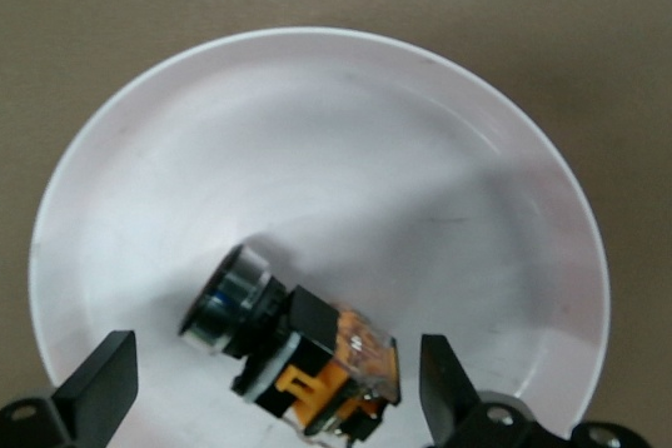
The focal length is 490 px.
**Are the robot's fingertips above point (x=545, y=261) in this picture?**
No.

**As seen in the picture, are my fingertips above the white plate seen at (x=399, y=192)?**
No.

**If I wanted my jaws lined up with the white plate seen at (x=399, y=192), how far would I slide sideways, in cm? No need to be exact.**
4 cm right, approximately.

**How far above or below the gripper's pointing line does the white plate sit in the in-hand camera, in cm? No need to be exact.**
Around 5 cm up, I think.

